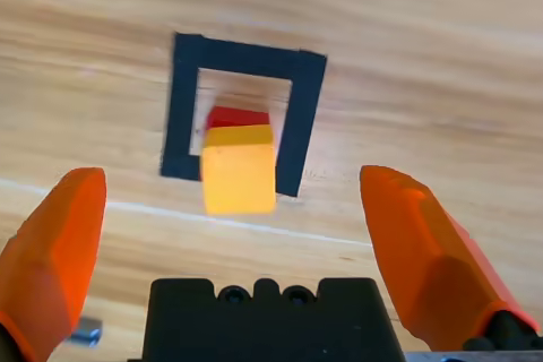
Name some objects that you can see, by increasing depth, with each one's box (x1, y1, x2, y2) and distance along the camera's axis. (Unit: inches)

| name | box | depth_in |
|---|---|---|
| yellow block | [200, 124, 276, 215] | 9.2 |
| red block | [206, 106, 270, 130] | 11.9 |

